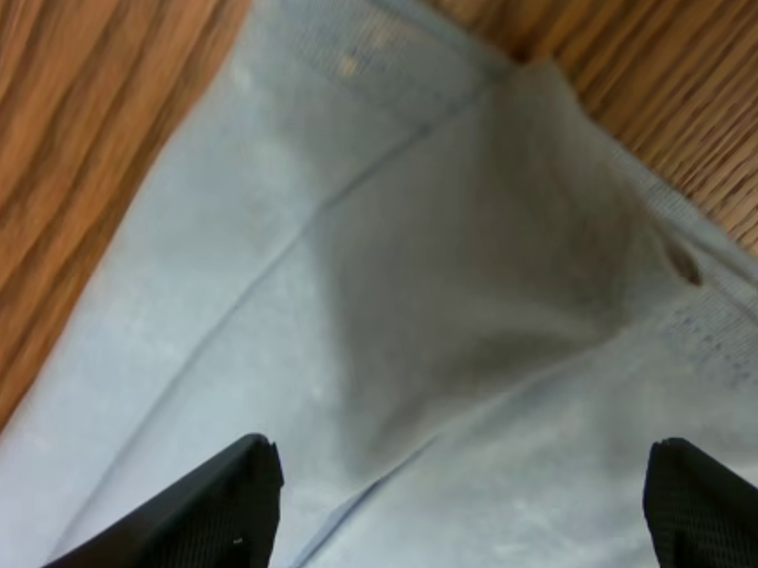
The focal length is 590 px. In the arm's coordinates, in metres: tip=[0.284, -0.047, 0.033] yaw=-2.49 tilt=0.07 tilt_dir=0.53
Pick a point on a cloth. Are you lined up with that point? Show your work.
Cloth: pixel (413, 288)
Where the gripper would land: (475, 331)
Error right in the picture ≈ -0.014 m
Error up in the picture ≈ 0.010 m
Picture right, in the arm's axes = (cos(yaw), sin(yaw)) = (cos(-2.49), sin(-2.49)) = (-0.795, -0.606)
Picture up, in the arm's axes = (-sin(yaw), cos(yaw)) = (0.606, -0.795)
Move = error right * picture right + error up * picture up = -0.014 * (-0.795, -0.606) + 0.010 * (0.606, -0.795) = (0.017, 0.001) m
Target = tip + move = (0.284, -0.047) + (0.017, 0.001) = (0.301, -0.046) m
Length of the move = sqrt(0.017^2 + 0.001^2) = 0.017 m
Lined up (within 0.02 m)? 0.017 < 0.02, so yes
